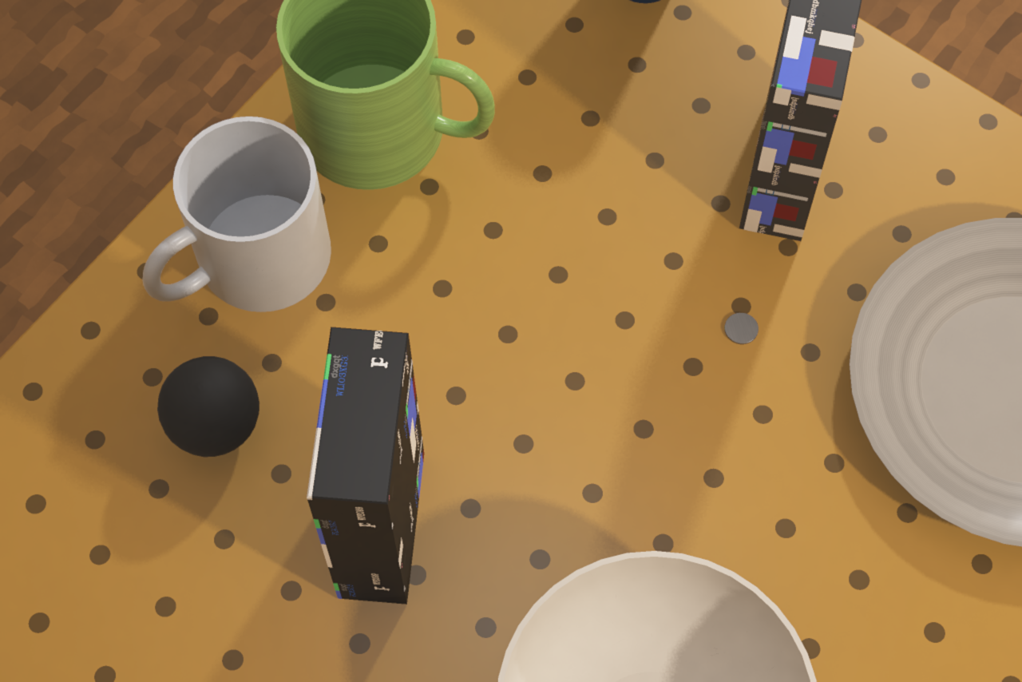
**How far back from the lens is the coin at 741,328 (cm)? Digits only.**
111.0

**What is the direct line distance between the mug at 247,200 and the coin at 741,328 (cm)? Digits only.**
30.7

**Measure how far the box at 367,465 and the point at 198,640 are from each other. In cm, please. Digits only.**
20.1

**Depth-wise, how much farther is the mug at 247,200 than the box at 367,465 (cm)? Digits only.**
24.5

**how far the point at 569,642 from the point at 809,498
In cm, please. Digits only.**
16.5

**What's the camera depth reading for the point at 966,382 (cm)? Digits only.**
109.3

